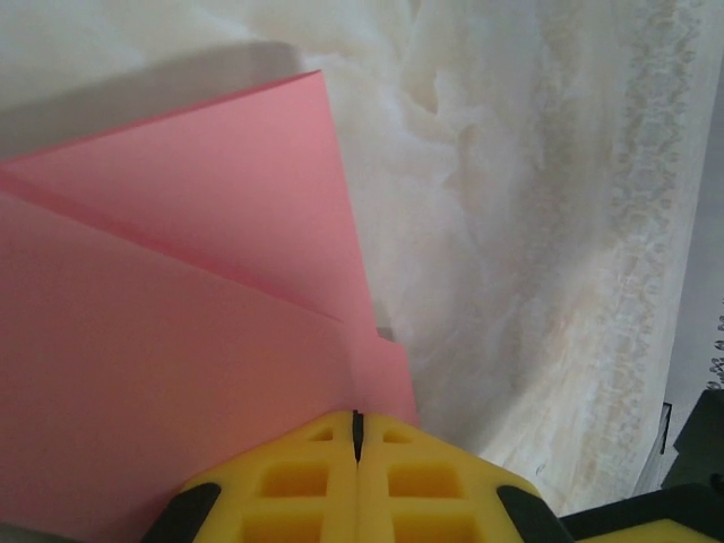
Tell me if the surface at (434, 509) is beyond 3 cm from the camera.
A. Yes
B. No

A

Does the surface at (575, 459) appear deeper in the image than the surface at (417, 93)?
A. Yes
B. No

A

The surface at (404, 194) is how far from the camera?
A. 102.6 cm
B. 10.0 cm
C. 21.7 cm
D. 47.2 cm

B

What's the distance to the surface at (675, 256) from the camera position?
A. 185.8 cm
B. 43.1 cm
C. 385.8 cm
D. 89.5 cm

B

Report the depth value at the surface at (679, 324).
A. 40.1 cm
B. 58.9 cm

B

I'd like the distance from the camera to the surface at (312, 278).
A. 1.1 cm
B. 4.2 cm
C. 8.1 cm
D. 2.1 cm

C

